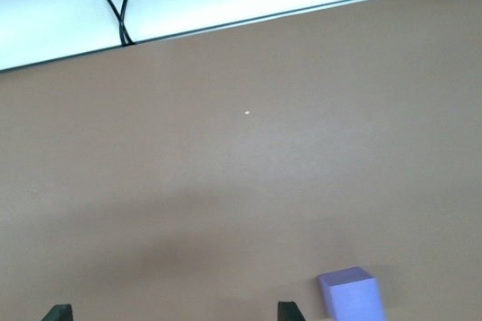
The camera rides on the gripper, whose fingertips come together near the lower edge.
Measured sideways from the fingers, the position of the blue block is 21.3 centimeters right.
Projected onto the approach axis, the distance from the fingertips to the blue block comes to 27.5 centimeters.
